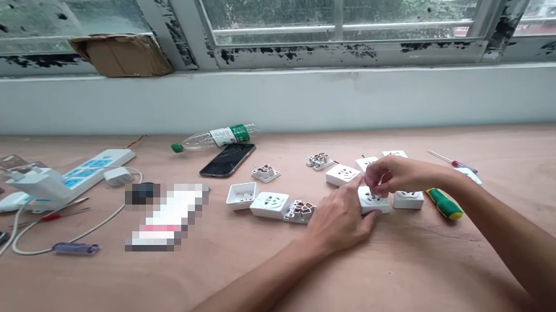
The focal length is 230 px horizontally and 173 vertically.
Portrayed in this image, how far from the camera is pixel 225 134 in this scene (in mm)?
654

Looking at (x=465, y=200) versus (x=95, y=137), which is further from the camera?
(x=95, y=137)

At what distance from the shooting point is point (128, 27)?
2.309 feet

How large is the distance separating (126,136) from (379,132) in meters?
0.817

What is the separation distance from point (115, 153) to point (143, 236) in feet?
1.227

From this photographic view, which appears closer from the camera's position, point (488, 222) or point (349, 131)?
point (488, 222)

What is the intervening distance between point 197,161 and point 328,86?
0.431 m

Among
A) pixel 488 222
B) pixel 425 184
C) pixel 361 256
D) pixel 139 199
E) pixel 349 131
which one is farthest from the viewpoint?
pixel 349 131

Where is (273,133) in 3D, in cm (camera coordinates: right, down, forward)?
(-0.8, -9.4, 73.8)

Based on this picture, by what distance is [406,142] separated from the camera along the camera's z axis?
548 mm

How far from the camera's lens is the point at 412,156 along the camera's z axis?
48.8cm

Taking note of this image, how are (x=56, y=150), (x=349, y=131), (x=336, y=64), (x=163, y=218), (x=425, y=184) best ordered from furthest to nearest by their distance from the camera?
(x=56, y=150)
(x=349, y=131)
(x=336, y=64)
(x=163, y=218)
(x=425, y=184)

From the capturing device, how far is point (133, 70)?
0.679 metres

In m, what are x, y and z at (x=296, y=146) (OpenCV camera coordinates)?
(0.054, -0.035, 0.621)

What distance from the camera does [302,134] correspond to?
70.2 cm

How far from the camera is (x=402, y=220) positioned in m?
0.341

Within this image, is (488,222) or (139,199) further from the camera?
(139,199)

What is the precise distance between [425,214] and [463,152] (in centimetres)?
26.7

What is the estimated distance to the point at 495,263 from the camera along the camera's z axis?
0.246 meters

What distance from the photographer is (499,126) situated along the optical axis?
0.562 meters

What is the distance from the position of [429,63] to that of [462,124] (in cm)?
25.7

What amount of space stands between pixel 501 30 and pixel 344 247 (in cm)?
75.3

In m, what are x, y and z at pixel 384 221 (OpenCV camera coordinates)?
(0.176, 0.146, 0.349)
